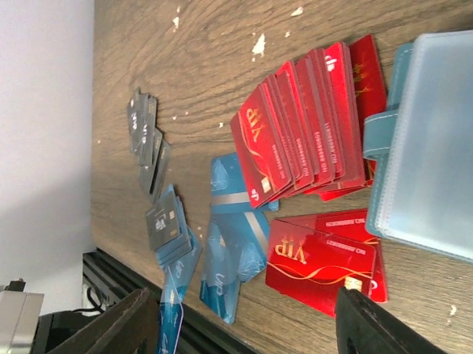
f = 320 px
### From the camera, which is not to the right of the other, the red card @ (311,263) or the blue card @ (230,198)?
the blue card

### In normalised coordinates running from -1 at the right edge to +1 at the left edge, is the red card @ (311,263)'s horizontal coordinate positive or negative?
negative

